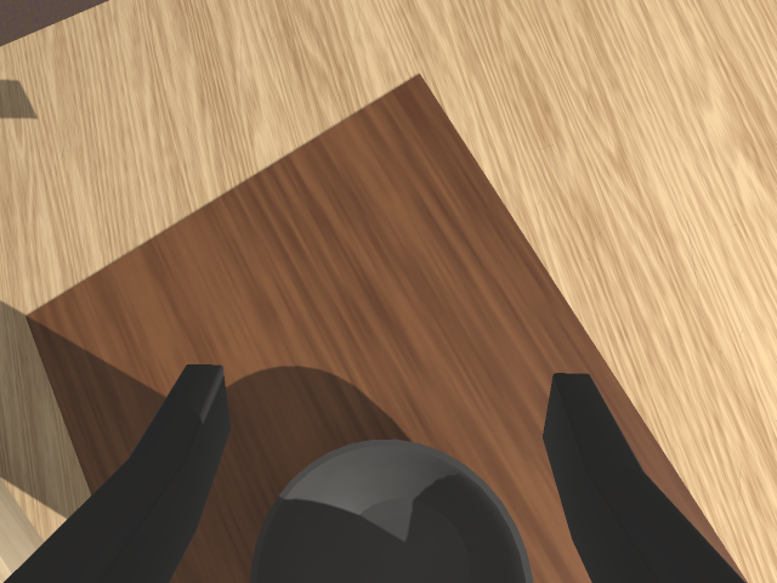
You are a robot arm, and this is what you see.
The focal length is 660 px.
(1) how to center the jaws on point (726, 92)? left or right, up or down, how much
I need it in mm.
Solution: 170 right, 13 up
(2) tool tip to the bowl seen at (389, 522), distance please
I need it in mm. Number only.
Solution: 209
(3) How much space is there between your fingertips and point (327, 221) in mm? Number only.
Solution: 243
